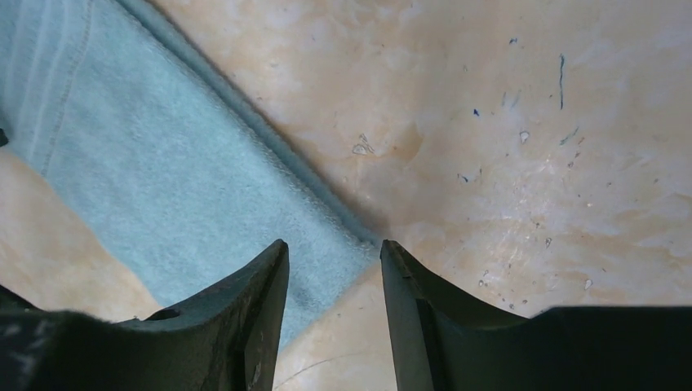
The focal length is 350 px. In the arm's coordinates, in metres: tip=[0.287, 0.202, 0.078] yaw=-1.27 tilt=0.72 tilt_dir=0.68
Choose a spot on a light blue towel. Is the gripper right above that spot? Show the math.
Light blue towel: at (154, 151)
Going straight down, the gripper lands at: (370, 212)
Error right in the image ≈ -0.147 m
Error up in the image ≈ 0.032 m
Image right, in the arm's axes = (cos(yaw), sin(yaw)) = (cos(-1.27), sin(-1.27)) = (0.296, -0.955)
Image up, in the arm's axes = (-sin(yaw), cos(yaw)) = (0.955, 0.296)
Move = error right * image right + error up * image up = -0.147 * (0.296, -0.955) + 0.032 * (0.955, 0.296) = (-0.013, 0.150) m
Target = tip + move = (0.287, 0.202) + (-0.013, 0.150) = (0.274, 0.352) m
Distance to move = sqrt((-0.013)^2 + 0.150^2) = 0.151 m
Lined up (within 0.02 m)? 0.151 >= 0.02, so no
